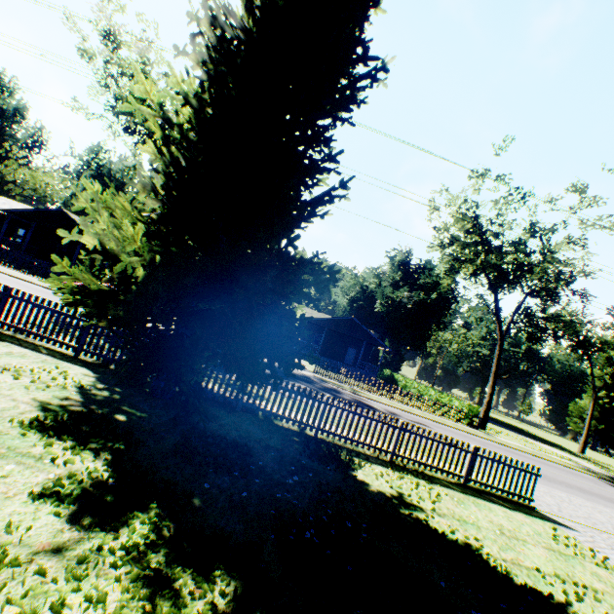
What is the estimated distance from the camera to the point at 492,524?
7.60 meters

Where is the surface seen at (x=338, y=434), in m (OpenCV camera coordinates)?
(0.99, 3.97, 9.71)

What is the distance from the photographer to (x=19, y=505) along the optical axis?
3477mm

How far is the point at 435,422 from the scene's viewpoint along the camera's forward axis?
2241 centimetres

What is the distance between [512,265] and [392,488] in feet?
85.8

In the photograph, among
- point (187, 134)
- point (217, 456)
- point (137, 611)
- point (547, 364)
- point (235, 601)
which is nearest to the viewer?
point (137, 611)

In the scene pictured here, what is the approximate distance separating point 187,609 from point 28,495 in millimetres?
2328

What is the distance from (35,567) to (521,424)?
279 ft

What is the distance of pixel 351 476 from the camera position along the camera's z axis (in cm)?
754

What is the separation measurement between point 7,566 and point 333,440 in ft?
26.2

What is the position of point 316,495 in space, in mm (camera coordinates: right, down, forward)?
(178, 3639, 6010)

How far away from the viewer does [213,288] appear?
791 cm

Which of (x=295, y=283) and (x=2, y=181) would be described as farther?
(x=2, y=181)

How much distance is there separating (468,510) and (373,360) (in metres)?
51.2

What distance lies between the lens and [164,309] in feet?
25.2

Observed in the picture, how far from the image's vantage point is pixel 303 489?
6064 millimetres

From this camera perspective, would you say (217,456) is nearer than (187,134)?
Yes

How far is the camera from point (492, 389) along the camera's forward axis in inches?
1129

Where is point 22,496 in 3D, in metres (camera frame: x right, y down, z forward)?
(-3.30, 2.20, 3.61)

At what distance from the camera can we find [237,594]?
327cm

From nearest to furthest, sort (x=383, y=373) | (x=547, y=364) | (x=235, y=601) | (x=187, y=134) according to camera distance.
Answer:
1. (x=235, y=601)
2. (x=187, y=134)
3. (x=383, y=373)
4. (x=547, y=364)

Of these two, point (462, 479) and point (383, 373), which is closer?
point (462, 479)

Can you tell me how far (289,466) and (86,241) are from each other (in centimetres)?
627
